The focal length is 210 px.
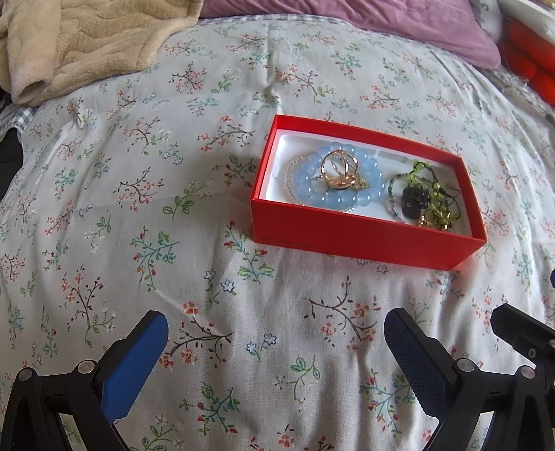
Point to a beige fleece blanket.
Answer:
(79, 45)

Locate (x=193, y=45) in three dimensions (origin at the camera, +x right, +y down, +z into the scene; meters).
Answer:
(-0.142, -0.315, 0.323)

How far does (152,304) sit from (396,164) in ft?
0.769

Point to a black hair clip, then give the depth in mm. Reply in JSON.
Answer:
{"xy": [414, 201], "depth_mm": 177}

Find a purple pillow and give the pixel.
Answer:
(382, 24)

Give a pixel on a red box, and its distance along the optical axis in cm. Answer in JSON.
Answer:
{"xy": [350, 236], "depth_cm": 17.2}

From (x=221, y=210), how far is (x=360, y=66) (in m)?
0.301

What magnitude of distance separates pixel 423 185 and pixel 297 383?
185 millimetres

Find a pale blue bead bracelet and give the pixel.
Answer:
(367, 200)

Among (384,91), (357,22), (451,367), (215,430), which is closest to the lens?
(451,367)

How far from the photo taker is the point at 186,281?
0.182m

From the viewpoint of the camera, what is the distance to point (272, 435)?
13.4 centimetres

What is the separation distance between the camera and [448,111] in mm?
294

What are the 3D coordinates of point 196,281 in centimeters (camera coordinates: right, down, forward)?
(-6.2, 3.6, 18.2)

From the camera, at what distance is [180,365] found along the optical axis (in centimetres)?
15.2

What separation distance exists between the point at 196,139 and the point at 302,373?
0.244 metres

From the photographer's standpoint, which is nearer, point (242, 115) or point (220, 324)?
point (220, 324)

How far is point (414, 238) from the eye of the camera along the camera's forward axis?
0.523 ft

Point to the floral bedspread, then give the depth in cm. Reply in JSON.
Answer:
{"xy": [172, 173], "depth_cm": 23.3}

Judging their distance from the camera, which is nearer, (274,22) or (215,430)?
(215,430)

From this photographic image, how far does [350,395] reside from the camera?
5.89 inches

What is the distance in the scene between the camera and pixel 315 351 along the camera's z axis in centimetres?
16.6

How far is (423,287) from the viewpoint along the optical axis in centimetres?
18.6
